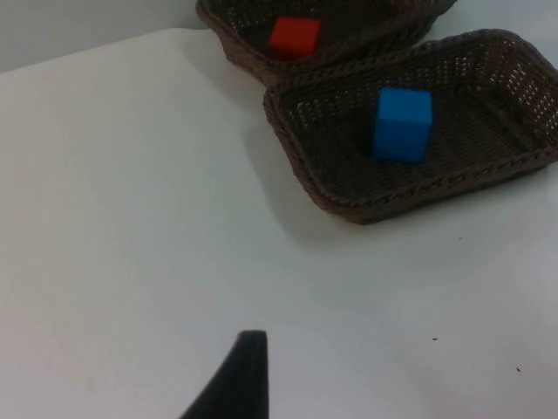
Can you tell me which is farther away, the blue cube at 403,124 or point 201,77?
point 201,77
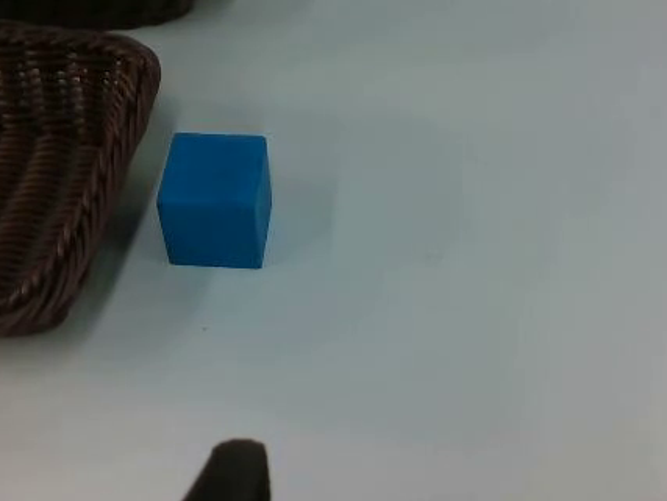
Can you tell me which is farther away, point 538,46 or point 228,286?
point 538,46
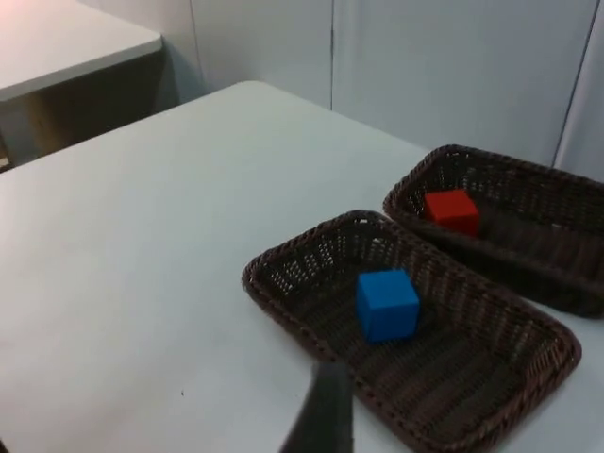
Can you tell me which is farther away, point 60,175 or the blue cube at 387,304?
point 60,175
